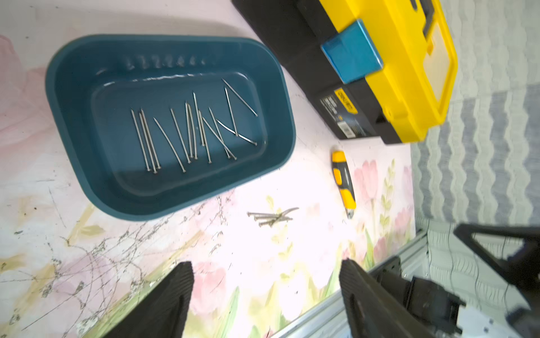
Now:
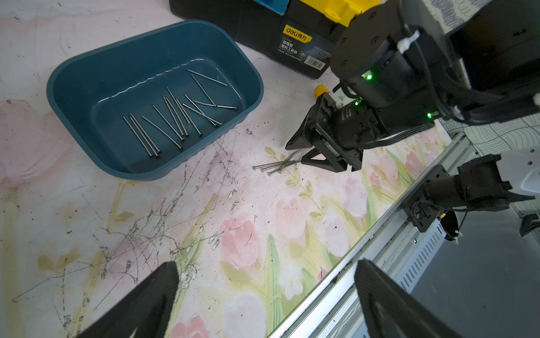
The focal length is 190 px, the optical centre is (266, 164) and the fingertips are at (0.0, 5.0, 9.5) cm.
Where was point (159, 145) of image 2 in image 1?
[161, 160]
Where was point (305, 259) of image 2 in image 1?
[259, 317]
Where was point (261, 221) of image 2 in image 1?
[235, 271]
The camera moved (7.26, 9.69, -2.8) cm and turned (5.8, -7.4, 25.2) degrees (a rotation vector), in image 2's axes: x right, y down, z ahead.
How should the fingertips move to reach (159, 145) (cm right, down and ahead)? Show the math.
In image 1: (161, 160)
Lens distortion: small
Without the rotation = (161, 160) rotated by (-5.8, 7.4, -25.2) degrees = (201, 216)
Parallax in y = 216 - 145 = 71 px
Pixels from centre = 216 - 164 = 52 px
Depth = (focal length × move down - pixels from centre × move ahead) / parallax = (190 × 9.69 - 52 × (-2.8)) / 71 = (1841.1 - (-145.6)) / 71 = 1986.7 / 71 = 28.0 cm
Right of the camera = (x - centre x) × depth / focal length = (159 - 266) × 28.0 / 190 = -15.8 cm
Down from the camera = (y - centre y) × depth / focal length = (145 - 164) × 28.0 / 190 = -2.8 cm
Offset = (right, down, depth) - fingertips = (-15.8, -2.8, 28.0) - (0.0, 5.0, 9.5) = (-15.8, -7.8, 18.5) cm
Would closing now pinch that exact spot? no
